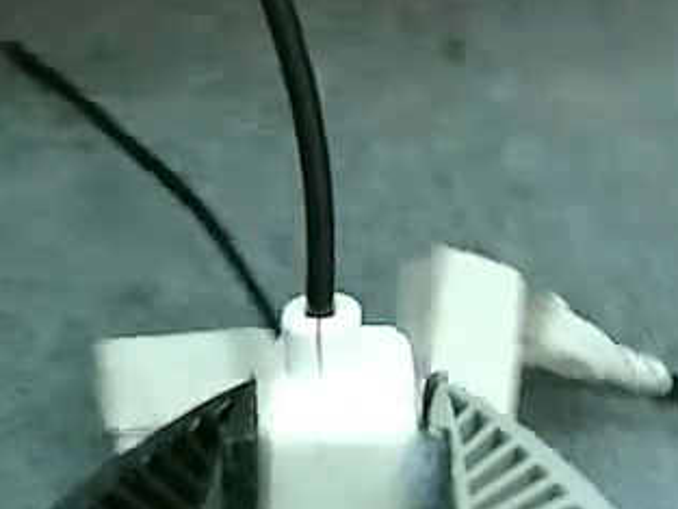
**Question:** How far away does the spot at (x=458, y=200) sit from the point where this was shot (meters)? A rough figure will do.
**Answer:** Around 0.27 meters.

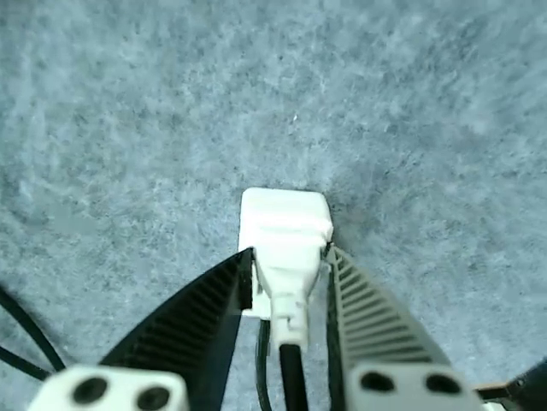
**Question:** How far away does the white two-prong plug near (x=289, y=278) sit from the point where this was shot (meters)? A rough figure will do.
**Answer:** Around 0.12 meters.

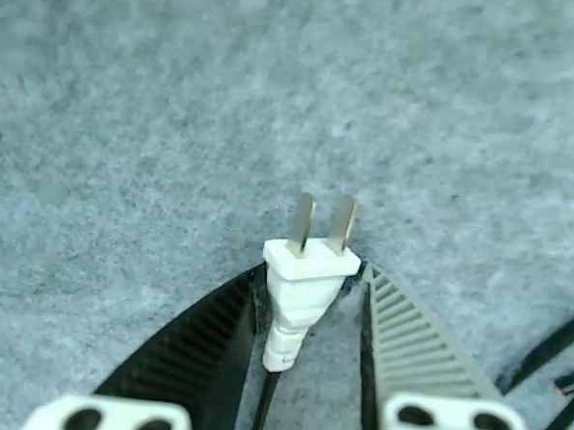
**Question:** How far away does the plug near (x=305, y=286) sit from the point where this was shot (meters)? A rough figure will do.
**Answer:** Around 0.10 meters.

